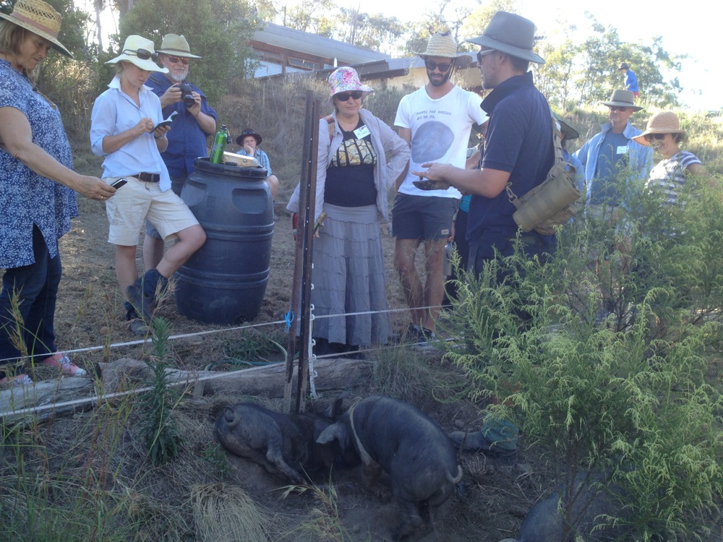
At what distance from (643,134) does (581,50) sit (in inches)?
935

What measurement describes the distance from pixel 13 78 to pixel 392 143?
246cm

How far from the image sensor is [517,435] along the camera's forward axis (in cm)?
299

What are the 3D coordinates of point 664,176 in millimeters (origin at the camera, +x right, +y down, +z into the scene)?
(2369, -739, 4992)

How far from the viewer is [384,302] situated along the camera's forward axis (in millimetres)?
4594

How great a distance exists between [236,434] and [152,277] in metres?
1.81

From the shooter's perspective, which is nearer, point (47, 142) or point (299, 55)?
point (47, 142)

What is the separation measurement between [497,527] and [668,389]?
1.16 meters

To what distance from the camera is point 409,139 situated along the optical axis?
16.4 ft

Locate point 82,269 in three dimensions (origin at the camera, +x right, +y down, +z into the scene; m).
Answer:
(-2.60, -0.01, 5.95)

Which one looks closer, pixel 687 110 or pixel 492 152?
pixel 492 152

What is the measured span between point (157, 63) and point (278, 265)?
2783mm

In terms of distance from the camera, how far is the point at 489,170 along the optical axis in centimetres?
313

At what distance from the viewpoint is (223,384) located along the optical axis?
12.3 ft

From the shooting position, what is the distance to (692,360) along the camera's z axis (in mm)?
2477

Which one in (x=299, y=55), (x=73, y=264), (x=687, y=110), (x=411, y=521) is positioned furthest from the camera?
(x=299, y=55)

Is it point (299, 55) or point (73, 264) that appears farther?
point (299, 55)

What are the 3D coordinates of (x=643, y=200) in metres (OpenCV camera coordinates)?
(1.42, -0.36, 3.22)

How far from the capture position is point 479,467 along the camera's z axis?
10.6 ft

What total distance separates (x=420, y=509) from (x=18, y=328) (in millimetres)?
1823

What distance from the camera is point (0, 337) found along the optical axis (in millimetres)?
3283

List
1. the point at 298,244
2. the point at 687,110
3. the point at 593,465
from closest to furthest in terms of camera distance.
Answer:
the point at 593,465 < the point at 298,244 < the point at 687,110

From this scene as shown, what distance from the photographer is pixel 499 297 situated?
2676mm
